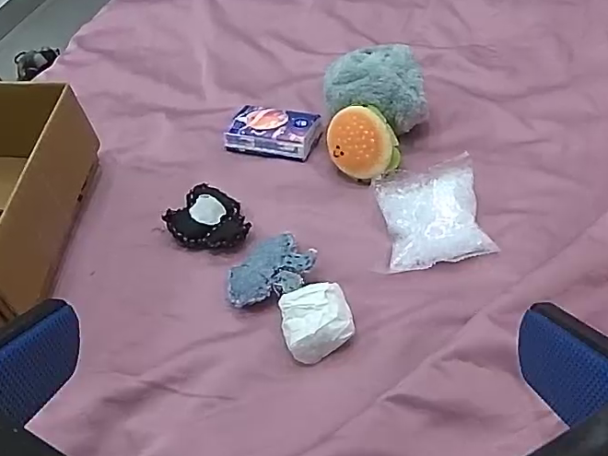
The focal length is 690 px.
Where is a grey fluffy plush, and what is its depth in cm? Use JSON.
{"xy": [380, 78], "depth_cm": 53.7}
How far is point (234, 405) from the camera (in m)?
0.410
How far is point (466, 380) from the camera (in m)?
0.379
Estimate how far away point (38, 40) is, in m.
1.717
